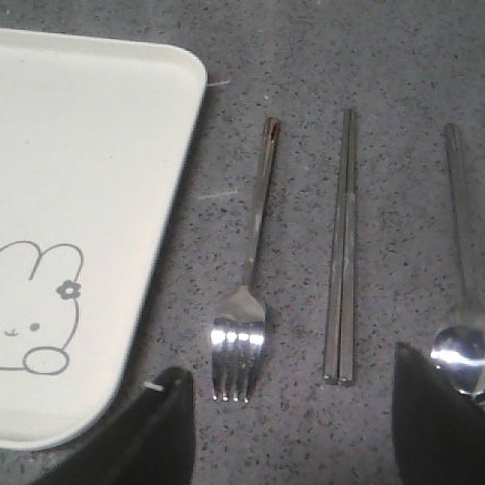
fingertips to the spoon near (471, 349) (m) ... 0.173
the fork near (239, 322) observed depth (m) ... 0.267
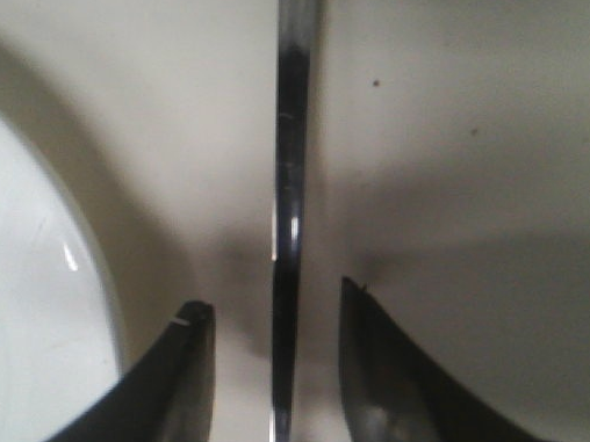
fingertips to the white plate near (8, 340) (m) ... 0.080
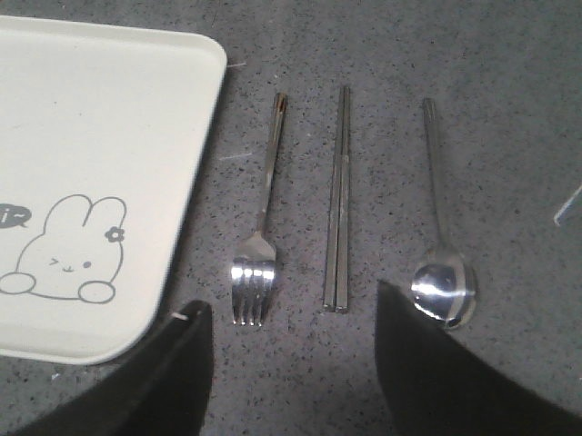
fingertips to the spoon near (443, 286) (m) ... 0.171
